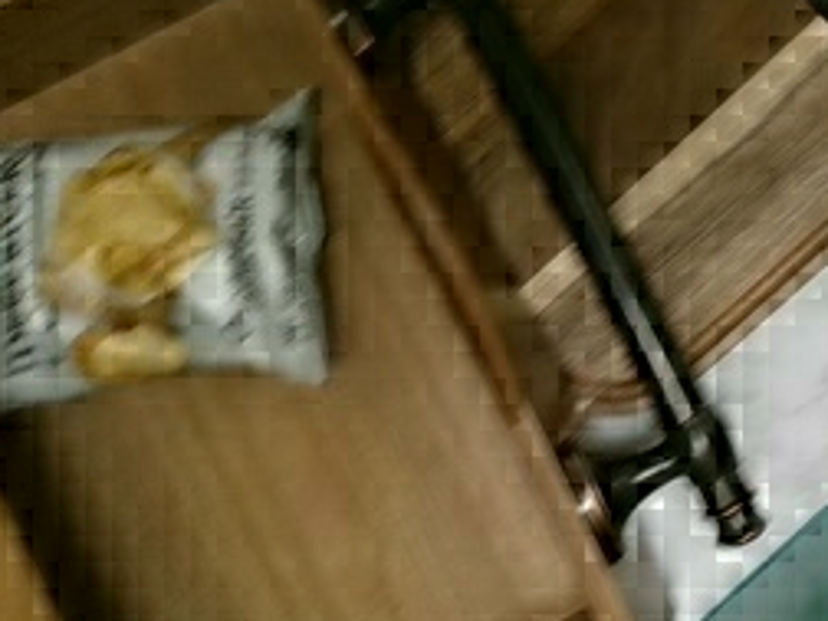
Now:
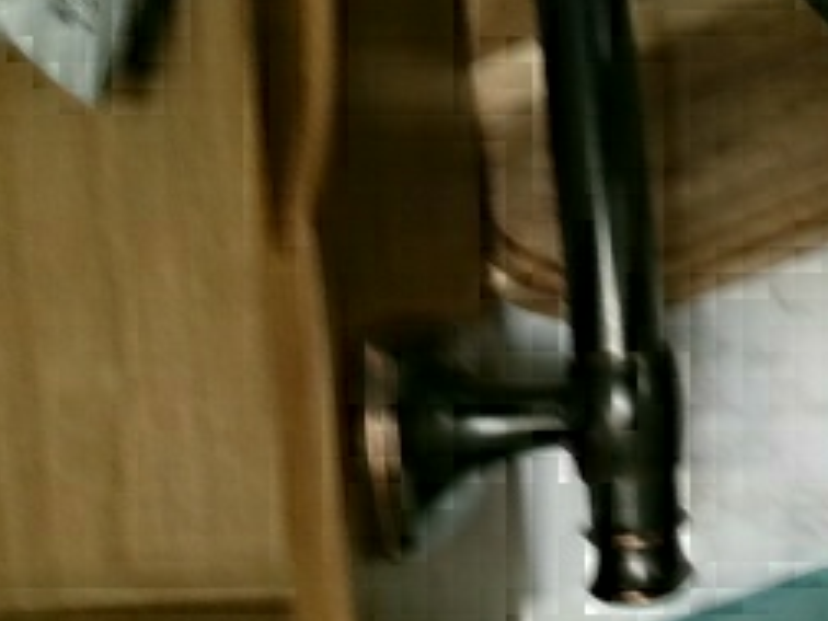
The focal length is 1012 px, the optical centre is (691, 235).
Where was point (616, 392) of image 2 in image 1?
[694, 436]
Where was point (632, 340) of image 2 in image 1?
[693, 403]
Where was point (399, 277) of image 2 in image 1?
[555, 418]
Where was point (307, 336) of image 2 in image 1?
[542, 460]
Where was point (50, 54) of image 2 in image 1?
[291, 367]
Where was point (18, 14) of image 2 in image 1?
[260, 351]
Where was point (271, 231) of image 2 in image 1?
[503, 411]
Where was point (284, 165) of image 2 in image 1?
[499, 380]
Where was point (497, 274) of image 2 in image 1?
[580, 403]
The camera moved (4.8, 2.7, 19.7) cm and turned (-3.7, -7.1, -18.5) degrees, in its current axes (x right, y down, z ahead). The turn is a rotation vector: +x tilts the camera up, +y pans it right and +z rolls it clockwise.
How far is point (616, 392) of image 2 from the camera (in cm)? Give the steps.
Match in image 1: (694, 436)
Lens distortion: small
Without the rotation = (694, 436) rotated by (3.7, 7.1, 18.5) degrees = (764, 381)
Parallax in x = 764 - 616 = 148 px
Pixels from centre = 764 - 691 = 73 px
Depth = (focal length * move right - pixels from centre * move ahead) / parallax = (1012 * 4.8 - 73 * 19.7) / 148 = (4857.6 - 1438.1) / 148 = 3419.5 / 148 = 23.1 cm
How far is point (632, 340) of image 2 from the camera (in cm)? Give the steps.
Match in image 1: (693, 403)
Lens distortion: small
Without the rotation = (693, 403) rotated by (3.7, 7.1, 18.5) degrees = (773, 350)
Parallax in x = 773 - 632 = 141 px
Pixels from centre = 773 - 691 = 82 px
Depth = (focal length * move right - pixels from centre * move ahead) / parallax = (1012 * 4.8 - 82 * 19.7) / 141 = (4857.6 - 1615.4) / 141 = 3242.2 / 141 = 23.0 cm
